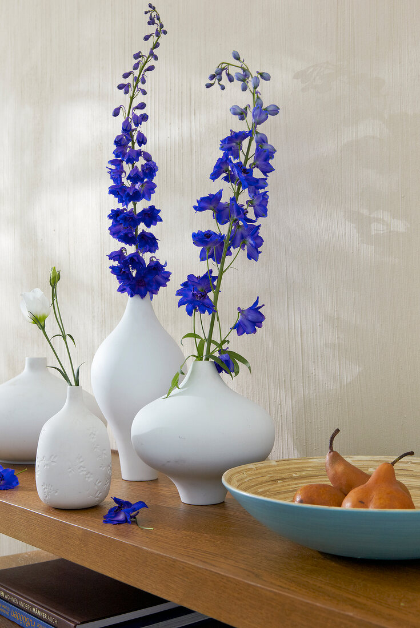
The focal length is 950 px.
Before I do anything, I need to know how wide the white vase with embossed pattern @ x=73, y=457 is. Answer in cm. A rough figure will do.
Probably around 8cm.
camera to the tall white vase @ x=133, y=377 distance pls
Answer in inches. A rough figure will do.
That's 47in.
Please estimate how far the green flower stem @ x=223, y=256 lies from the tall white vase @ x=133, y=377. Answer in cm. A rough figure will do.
roughly 20cm
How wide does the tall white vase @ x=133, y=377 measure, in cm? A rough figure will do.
It's about 10cm across.
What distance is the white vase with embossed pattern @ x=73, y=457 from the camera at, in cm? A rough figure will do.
It's 108cm away.
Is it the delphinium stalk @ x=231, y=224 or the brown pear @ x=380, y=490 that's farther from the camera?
The delphinium stalk, it's more distant.
